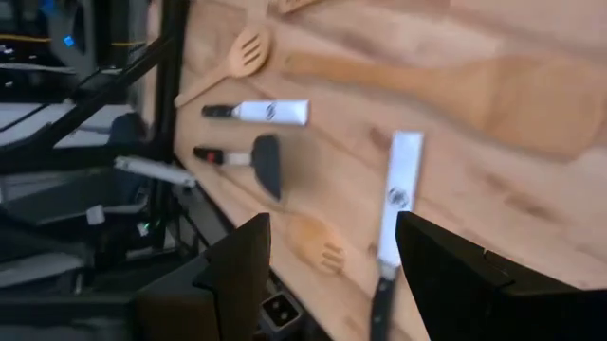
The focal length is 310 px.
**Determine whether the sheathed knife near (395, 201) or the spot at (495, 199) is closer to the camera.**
It looks like the spot at (495, 199) is nearer.

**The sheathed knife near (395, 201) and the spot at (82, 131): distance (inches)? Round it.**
Estimated: 23 in.

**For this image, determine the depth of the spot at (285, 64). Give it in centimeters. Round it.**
It's roughly 37 cm from the lens.

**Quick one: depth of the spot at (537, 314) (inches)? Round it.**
About 2 in.

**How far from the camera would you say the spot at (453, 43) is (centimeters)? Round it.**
It's about 24 cm away.

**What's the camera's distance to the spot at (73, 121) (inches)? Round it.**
About 20 in.

